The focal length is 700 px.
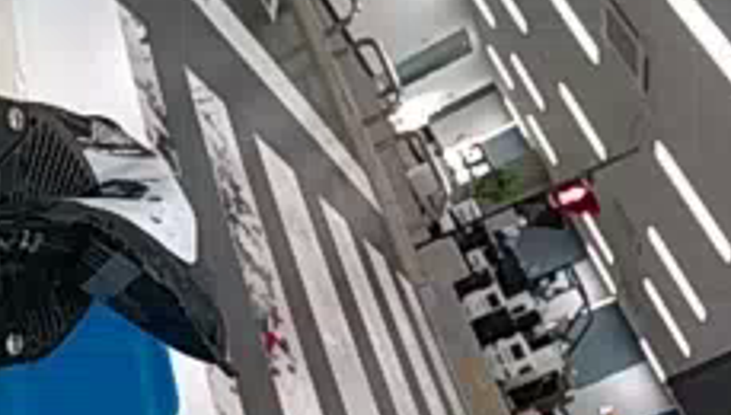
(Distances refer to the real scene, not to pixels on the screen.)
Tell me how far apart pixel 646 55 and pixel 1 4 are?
19.058 ft

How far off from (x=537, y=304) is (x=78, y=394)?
9.179 m

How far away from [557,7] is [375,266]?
330.4 centimetres

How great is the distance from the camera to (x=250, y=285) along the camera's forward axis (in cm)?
283.1

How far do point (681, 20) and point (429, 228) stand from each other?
3.547 metres

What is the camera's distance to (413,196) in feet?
25.834

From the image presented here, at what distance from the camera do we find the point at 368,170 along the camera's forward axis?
7.509 m

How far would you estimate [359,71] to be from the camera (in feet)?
25.824

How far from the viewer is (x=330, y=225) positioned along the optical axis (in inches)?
186.86

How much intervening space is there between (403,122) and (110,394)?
7610 millimetres

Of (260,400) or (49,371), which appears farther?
(260,400)

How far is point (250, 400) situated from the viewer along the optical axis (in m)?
2.336

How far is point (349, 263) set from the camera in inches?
187.81

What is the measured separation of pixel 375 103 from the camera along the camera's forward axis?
7.863 meters

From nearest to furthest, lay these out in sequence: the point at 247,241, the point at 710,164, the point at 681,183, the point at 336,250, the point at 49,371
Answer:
1. the point at 49,371
2. the point at 247,241
3. the point at 336,250
4. the point at 710,164
5. the point at 681,183

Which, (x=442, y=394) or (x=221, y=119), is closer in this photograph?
(x=221, y=119)

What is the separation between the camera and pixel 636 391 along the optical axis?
30.476 feet

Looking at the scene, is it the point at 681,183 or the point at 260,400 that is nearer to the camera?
the point at 260,400

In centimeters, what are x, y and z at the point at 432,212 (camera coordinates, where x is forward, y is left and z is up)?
(779.1, -72.7, -5.8)

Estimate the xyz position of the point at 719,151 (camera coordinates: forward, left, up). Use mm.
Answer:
(5184, -2545, 400)

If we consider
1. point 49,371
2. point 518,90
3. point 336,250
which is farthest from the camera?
point 518,90

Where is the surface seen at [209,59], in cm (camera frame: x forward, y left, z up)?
(390.8, 89.3, 84.2)

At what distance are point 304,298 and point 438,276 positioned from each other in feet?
12.689
